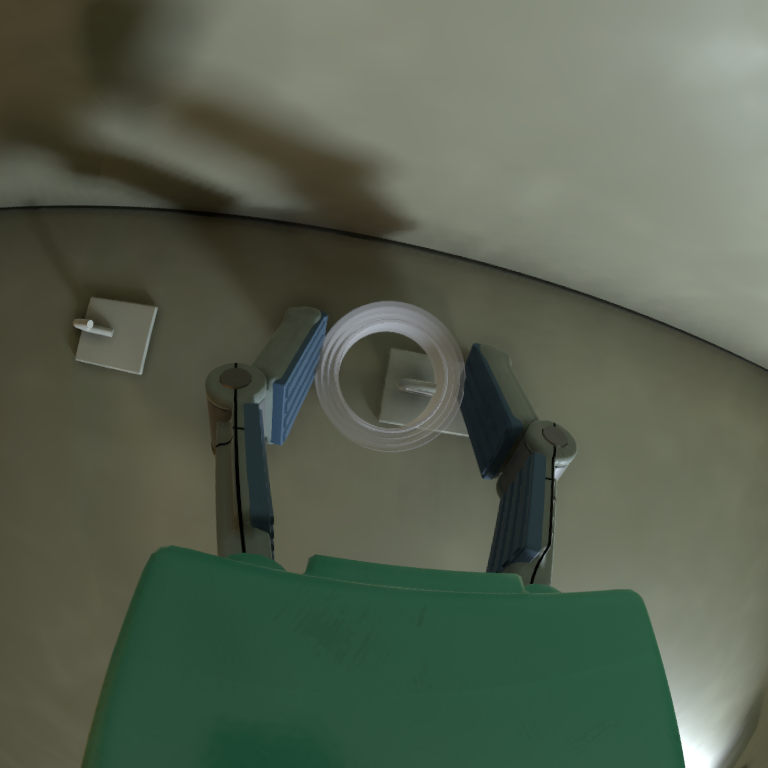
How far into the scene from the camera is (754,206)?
6.9cm

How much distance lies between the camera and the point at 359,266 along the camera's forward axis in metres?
0.151

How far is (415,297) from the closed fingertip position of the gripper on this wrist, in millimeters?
40

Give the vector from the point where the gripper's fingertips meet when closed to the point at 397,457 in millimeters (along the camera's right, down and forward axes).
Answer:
(2, 32, 19)

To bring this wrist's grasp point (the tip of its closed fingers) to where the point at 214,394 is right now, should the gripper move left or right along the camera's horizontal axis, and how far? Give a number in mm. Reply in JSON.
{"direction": "left", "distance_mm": 41}

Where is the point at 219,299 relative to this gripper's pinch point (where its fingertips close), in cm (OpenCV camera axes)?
(-6.8, -2.9, 1.6)

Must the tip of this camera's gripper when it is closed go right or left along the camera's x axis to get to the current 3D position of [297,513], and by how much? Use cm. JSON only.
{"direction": "left", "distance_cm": 3.6}

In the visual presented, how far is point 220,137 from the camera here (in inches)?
3.77

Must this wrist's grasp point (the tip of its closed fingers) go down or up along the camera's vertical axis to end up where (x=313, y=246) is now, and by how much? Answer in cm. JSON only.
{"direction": "up", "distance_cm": 5.1}

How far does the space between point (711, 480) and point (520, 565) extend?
0.185m

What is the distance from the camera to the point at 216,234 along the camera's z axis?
145 millimetres

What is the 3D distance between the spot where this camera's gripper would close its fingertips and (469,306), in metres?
0.050

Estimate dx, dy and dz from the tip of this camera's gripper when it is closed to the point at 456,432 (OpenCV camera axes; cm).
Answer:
(2.4, 2.3, 2.0)

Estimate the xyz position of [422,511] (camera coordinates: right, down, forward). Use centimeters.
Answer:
(1.5, 4.9, 14.5)

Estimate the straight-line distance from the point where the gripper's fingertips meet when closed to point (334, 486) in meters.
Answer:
0.050

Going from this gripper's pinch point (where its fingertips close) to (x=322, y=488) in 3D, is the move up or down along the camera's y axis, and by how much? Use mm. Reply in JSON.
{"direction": "down", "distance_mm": 43}

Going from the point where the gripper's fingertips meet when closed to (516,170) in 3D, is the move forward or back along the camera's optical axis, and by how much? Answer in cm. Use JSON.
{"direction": "back", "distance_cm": 3.2}

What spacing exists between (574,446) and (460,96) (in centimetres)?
9.1

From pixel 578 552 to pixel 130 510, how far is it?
191mm

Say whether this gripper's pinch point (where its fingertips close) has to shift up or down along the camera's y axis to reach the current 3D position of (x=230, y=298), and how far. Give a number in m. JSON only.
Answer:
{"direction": "up", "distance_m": 0.029}
